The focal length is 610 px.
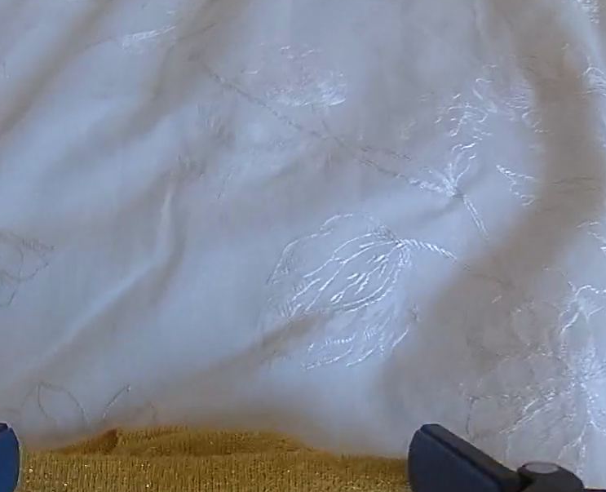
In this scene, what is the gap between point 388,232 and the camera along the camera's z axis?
0.198m

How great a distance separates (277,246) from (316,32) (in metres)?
0.127

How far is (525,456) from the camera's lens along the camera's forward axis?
0.503ft

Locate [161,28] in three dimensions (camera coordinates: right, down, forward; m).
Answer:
(-0.064, -0.104, 0.271)

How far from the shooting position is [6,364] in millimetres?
165

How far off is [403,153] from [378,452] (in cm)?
11.2

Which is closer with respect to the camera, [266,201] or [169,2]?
[266,201]

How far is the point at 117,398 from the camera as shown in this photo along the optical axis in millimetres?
160

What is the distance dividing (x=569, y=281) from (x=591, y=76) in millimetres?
126

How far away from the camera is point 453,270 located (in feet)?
0.628

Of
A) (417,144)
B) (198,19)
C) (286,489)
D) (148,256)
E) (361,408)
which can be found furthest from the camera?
(198,19)

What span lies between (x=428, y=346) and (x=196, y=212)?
0.084 metres

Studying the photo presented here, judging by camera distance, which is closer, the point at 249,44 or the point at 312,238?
the point at 312,238

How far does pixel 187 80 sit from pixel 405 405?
6.07 inches

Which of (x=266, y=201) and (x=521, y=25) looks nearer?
(x=266, y=201)

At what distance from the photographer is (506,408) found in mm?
163

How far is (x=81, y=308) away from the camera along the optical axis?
0.176 m

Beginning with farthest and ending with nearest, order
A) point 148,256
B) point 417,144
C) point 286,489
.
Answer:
point 417,144, point 148,256, point 286,489

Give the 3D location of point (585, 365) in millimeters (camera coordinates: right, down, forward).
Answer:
(88, 35, 171)

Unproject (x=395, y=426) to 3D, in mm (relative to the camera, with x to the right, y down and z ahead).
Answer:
(26, 48, 160)

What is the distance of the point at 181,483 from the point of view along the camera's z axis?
142 mm

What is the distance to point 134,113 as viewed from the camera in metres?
0.227
